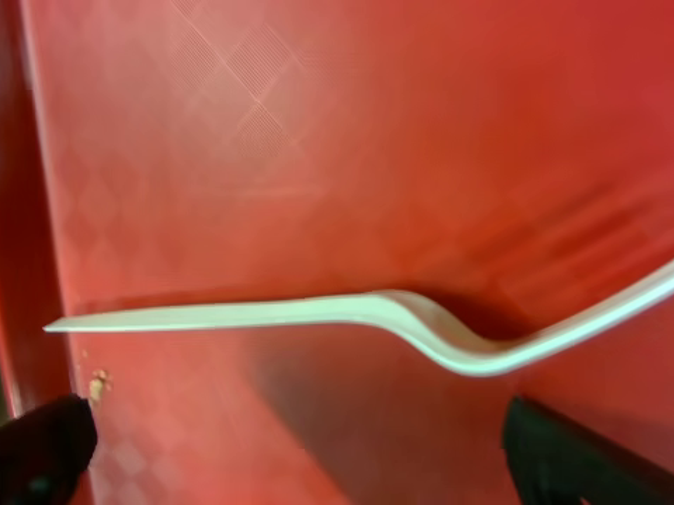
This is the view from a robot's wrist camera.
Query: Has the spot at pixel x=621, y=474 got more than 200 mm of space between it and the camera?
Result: no
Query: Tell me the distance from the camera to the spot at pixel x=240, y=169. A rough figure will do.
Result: 108 mm
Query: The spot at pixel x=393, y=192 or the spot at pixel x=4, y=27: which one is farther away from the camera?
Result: the spot at pixel x=4, y=27
